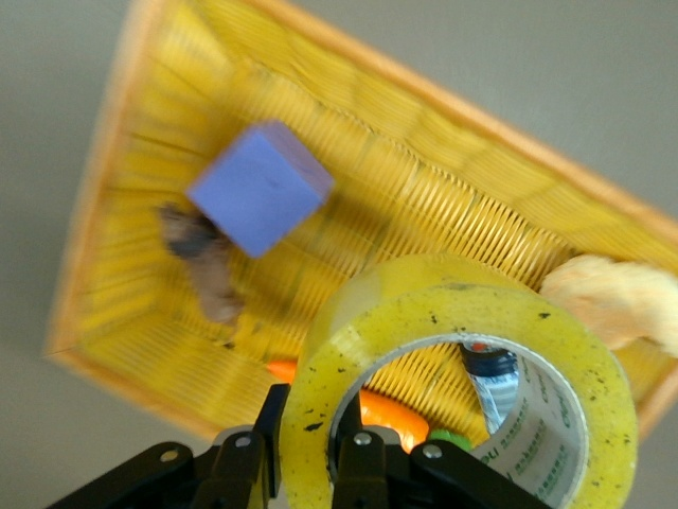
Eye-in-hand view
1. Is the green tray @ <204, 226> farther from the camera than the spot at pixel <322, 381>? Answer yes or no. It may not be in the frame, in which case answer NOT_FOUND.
NOT_FOUND
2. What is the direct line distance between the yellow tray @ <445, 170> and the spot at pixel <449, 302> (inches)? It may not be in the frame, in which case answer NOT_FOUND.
7.7
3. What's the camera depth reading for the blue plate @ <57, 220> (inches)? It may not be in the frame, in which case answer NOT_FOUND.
NOT_FOUND
